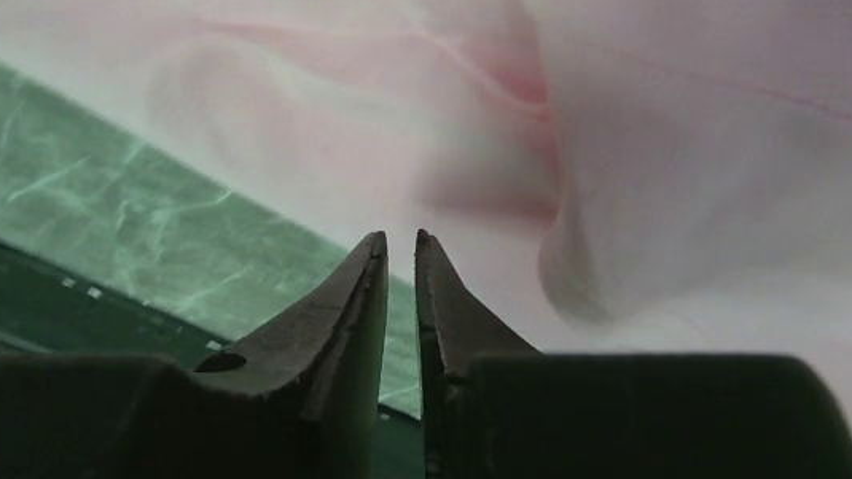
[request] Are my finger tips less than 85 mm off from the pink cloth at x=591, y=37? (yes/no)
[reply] yes
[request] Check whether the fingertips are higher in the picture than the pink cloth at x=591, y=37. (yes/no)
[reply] no
